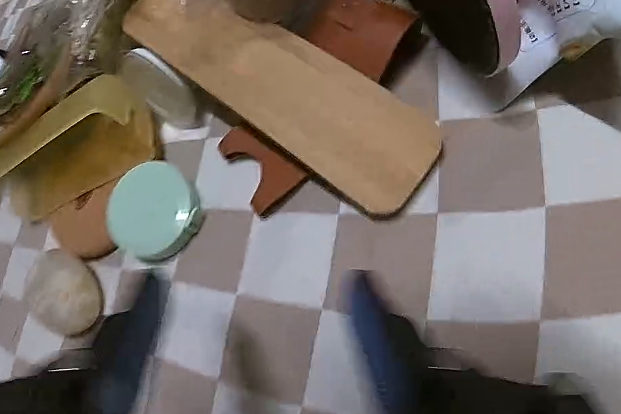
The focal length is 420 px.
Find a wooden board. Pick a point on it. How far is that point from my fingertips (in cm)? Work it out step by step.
Where the fingertips would meet: pixel (262, 288), depth: about 12.9 cm
Wooden board: pixel (369, 144), depth: about 15.0 cm
Forward = object depth - fingertip depth = 15.0 - 12.9 = 2.1 cm
Right of the fingertips: about 3.9 cm
Down from the fingertips: about -4.7 cm
Total distance = sqrt(forward^2 + right^2 + down^2) = sqrt(2.1^2 + 3.9^2 + (-4.7)^2) = 6.5 cm
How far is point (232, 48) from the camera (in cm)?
17.9
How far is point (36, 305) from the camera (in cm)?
21.1
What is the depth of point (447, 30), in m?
0.140
